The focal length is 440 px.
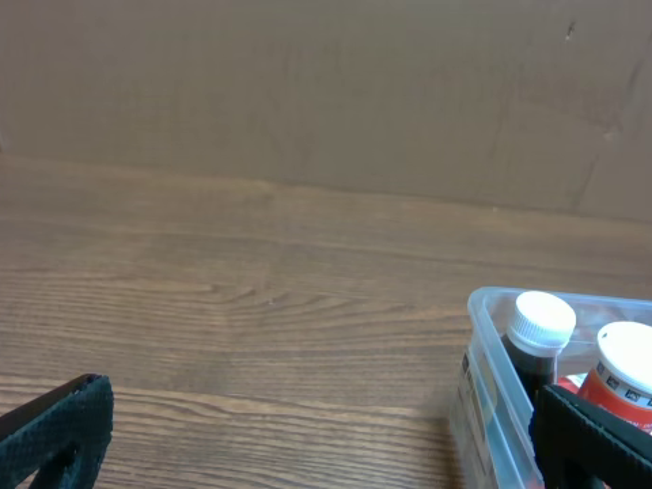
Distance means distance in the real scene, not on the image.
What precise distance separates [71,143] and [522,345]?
0.593 meters

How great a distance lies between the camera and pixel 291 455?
262 mm

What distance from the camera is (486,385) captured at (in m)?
0.221

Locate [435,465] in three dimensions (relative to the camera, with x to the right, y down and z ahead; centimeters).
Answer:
(6.7, 13.5, 26.9)

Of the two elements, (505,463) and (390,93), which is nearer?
(505,463)

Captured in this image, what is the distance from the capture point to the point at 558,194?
2.018 ft

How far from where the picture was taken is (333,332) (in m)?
0.361

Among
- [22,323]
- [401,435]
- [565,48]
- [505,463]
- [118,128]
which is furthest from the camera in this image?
[118,128]

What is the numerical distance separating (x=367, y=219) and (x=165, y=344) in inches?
11.56

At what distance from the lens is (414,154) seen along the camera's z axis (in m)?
0.584

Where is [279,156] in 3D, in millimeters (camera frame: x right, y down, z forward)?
(-62, -116, 587)

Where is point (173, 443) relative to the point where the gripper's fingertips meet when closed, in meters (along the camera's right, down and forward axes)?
(-0.089, 0.084, 0.164)

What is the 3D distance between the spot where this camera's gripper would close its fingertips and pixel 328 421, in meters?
0.208

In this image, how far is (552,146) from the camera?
57.9cm

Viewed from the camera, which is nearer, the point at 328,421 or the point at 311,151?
the point at 328,421

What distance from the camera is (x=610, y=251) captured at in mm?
545

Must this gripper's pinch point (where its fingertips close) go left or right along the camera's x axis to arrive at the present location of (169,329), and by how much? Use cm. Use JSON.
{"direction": "left", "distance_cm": 12.0}

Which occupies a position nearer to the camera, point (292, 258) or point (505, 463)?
point (505, 463)

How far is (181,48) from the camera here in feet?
1.699

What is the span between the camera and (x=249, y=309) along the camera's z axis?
37.3 cm

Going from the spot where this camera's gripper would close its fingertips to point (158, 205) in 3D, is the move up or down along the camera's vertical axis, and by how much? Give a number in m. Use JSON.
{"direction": "up", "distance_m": 0.079}

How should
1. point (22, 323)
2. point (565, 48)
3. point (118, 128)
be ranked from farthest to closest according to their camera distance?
point (118, 128) > point (565, 48) > point (22, 323)

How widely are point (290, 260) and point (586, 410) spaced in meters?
0.376

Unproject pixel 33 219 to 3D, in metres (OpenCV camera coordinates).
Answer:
(-0.307, -0.026, 0.455)

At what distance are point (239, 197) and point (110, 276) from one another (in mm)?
204

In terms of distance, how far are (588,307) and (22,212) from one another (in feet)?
1.726

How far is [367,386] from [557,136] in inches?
17.51
